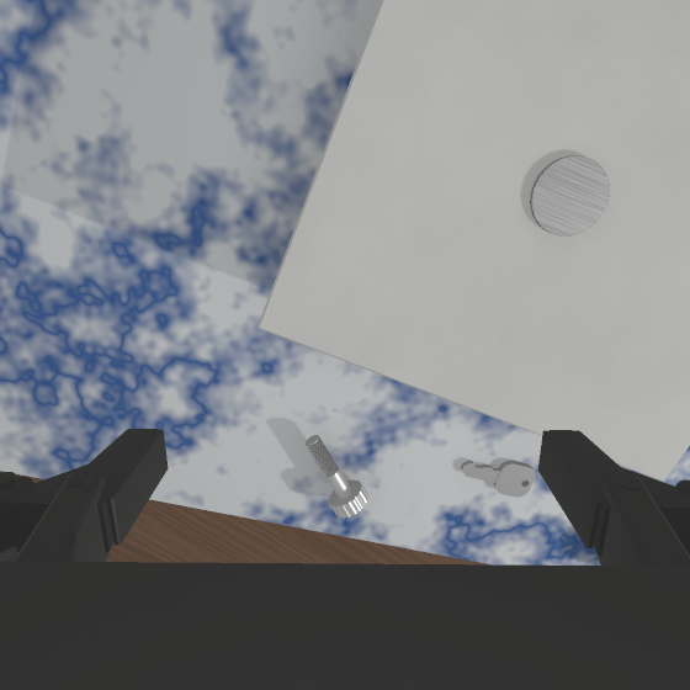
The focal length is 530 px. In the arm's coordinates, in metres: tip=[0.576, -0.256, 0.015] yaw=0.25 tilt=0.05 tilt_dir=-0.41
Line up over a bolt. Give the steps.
Bolt: at (344, 492)
Going straight down, the gripper lands at: (345, 354)
Offset right in the image: about 0.000 m
Offset up in the image: about -0.091 m
Image right, in the arm's axes = (cos(yaw), sin(yaw)) = (cos(0.25), sin(0.25)) = (0.969, 0.247)
Image up, in the arm's axes = (-sin(yaw), cos(yaw)) = (-0.247, 0.969)
Move = offset right * image right + offset up * image up = 0.000 * (0.969, 0.247) + (-0.091) * (-0.247, 0.969) = (0.022, -0.088) m
Target = tip + move = (0.576, -0.256) + (0.022, -0.088) = (0.598, -0.344) m
Length of the move = sqrt(0.022^2 + (-0.088)^2) = 0.091 m
Lined up already (within 0.02 m)? 0.091 >= 0.02, so no
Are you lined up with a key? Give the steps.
Key: at (503, 476)
Going straight down, the gripper lands at: (345, 354)
Offset right in the image: about 0.083 m
Offset up in the image: about -0.089 m
Image right, in the arm's axes = (cos(yaw), sin(yaw)) = (cos(0.25), sin(0.25)) = (0.969, 0.247)
Image up, in the arm's axes = (-sin(yaw), cos(yaw)) = (-0.247, 0.969)
Move = offset right * image right + offset up * image up = 0.083 * (0.969, 0.247) + (-0.089) * (-0.247, 0.969) = (0.102, -0.066) m
Target = tip + move = (0.576, -0.256) + (0.102, -0.066) = (0.678, -0.322) m
Length of the move = sqrt(0.102^2 + (-0.066)^2) = 0.121 m
Lined up (within 0.02 m)? 0.121 >= 0.02, so no
